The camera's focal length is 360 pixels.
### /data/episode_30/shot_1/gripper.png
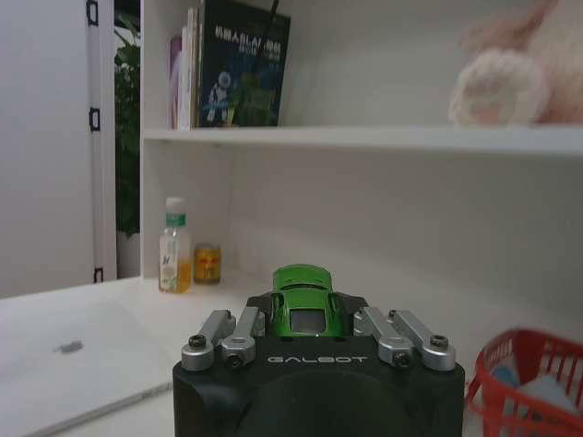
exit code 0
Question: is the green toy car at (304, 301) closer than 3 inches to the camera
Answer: No.

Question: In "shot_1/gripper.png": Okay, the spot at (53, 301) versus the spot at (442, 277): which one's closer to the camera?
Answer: spot at (442, 277)

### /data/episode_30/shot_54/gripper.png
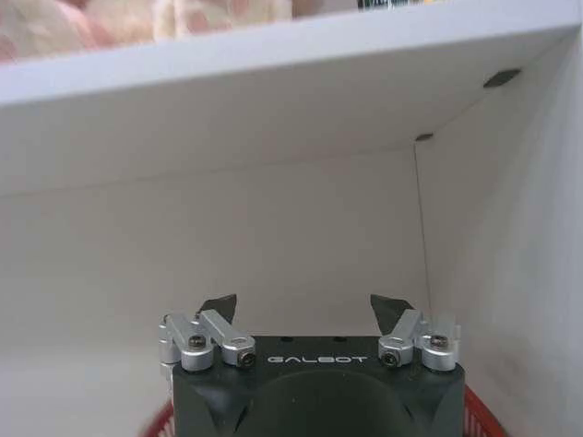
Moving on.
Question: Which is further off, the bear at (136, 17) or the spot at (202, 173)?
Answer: spot at (202, 173)

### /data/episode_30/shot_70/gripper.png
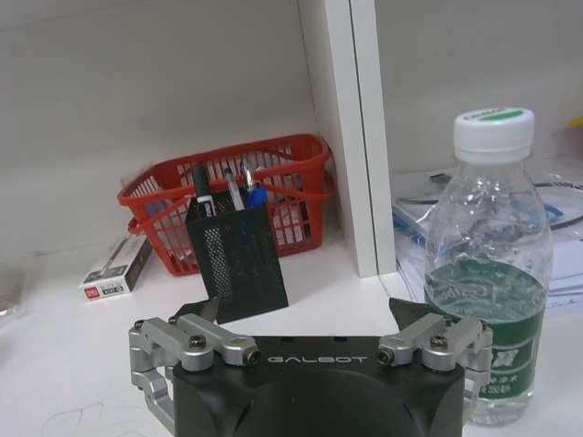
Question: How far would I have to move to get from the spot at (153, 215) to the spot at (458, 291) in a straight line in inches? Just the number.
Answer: 12.7

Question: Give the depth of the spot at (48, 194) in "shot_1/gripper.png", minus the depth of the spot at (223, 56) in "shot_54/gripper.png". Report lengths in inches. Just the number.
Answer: 67.8

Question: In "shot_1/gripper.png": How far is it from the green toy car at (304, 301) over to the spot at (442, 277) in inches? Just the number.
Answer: 17.2

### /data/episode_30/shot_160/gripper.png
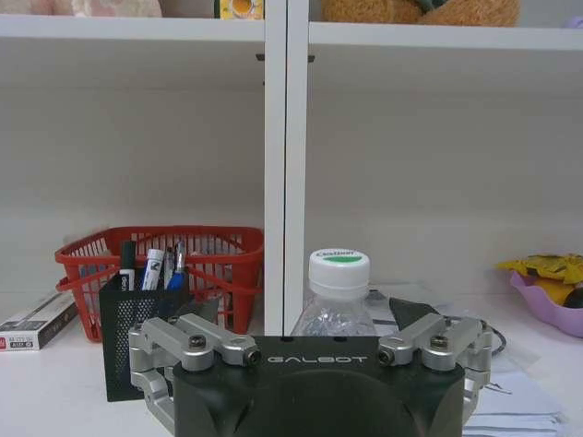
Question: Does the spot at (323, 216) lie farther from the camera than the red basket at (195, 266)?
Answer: Yes.

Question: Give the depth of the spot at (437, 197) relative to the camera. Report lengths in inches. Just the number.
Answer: 23.2

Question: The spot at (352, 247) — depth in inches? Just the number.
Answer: 23.6

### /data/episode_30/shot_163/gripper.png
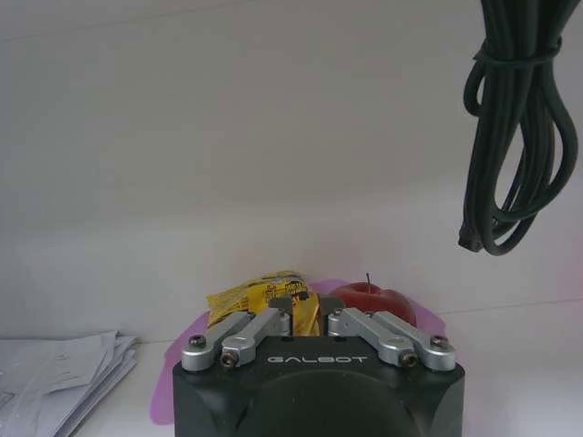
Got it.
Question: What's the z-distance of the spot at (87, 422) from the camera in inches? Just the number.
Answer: 12.2

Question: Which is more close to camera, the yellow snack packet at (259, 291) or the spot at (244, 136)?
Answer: yellow snack packet at (259, 291)

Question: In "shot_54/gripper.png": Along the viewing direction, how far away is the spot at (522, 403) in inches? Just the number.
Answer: 8.1

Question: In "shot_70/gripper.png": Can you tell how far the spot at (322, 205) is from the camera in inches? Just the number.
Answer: 16.6

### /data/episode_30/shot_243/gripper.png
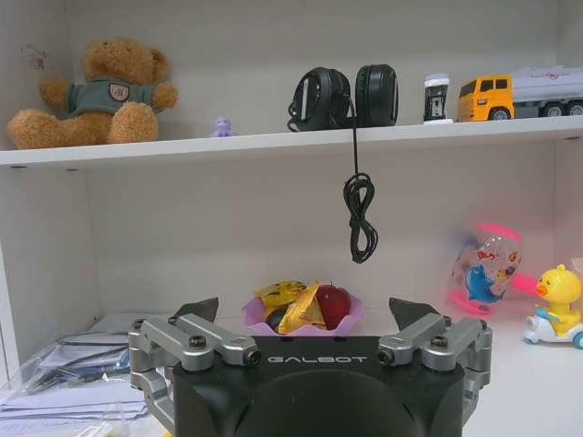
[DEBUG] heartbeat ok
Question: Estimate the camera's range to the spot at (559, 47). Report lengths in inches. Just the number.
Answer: 27.6

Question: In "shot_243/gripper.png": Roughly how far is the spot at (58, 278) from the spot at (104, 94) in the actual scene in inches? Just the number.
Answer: 12.9

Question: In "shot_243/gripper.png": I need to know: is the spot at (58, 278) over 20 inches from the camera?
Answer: Yes.

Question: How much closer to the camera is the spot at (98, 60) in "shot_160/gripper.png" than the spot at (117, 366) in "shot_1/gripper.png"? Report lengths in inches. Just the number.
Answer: 4.1

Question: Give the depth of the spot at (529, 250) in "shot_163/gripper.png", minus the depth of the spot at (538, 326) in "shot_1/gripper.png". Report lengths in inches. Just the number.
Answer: -3.6

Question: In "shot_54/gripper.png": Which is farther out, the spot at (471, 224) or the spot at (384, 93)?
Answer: spot at (471, 224)

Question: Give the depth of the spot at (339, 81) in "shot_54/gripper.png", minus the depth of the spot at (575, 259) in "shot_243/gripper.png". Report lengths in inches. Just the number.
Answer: -17.1

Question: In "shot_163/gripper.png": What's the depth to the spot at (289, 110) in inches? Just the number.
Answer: 13.8

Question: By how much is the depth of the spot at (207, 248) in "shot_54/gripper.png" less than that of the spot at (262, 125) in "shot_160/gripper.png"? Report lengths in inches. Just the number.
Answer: 6.8

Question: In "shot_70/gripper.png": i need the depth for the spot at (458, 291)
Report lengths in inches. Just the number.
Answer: 7.2

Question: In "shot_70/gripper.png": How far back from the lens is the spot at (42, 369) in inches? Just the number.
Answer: 13.1

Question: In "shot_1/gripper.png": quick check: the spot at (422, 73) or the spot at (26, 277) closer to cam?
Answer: spot at (422, 73)

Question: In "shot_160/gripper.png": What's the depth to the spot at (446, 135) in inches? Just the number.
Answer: 22.4

